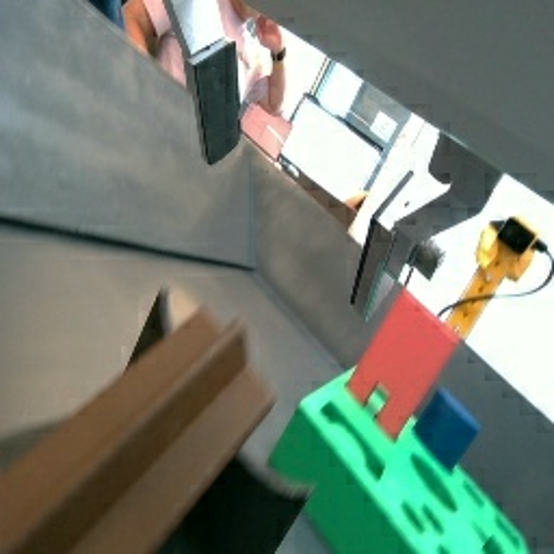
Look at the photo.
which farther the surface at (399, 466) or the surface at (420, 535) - the surface at (399, 466)
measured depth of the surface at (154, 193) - 43.6 cm
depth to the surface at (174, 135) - 48.6 cm
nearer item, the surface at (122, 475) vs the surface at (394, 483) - the surface at (122, 475)
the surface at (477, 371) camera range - 50.6 cm
